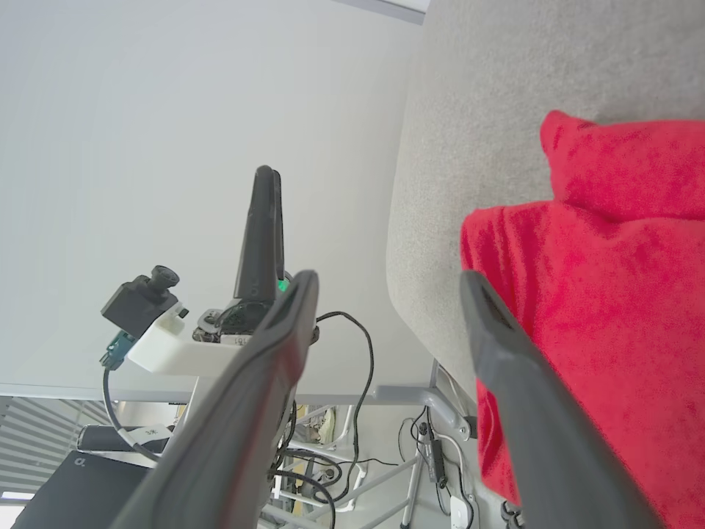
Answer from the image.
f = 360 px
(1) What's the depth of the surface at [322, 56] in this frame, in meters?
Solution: 0.673 metres
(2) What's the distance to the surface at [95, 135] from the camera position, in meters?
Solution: 0.647 metres
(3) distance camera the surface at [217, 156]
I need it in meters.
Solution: 0.683 metres
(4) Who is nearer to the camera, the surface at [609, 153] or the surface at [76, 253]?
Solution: the surface at [609, 153]
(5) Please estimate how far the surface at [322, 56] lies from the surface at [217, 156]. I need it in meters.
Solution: 0.269 metres
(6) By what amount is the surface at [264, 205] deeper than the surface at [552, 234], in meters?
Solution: 0.086 metres
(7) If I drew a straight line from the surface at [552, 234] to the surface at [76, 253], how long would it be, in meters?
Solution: 0.817 metres
